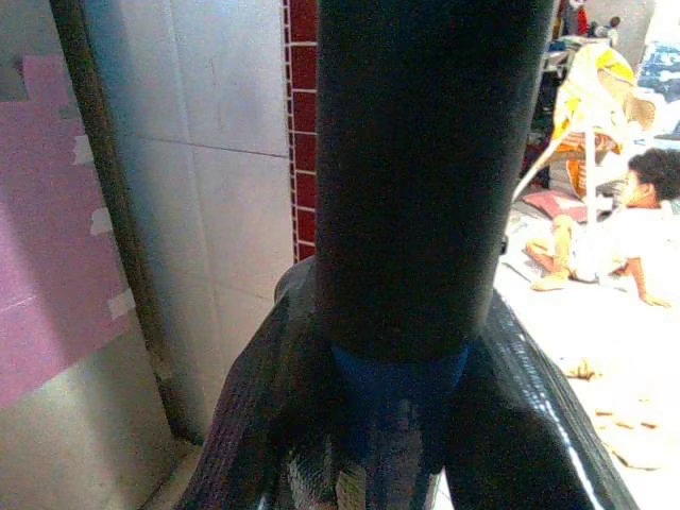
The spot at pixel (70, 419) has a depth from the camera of 62 cm.
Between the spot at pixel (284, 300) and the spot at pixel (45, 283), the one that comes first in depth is the spot at pixel (284, 300).
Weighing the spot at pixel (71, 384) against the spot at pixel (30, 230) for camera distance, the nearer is the spot at pixel (30, 230).
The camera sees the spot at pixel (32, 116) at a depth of 50 cm.
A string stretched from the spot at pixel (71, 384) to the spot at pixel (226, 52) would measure 50 cm.
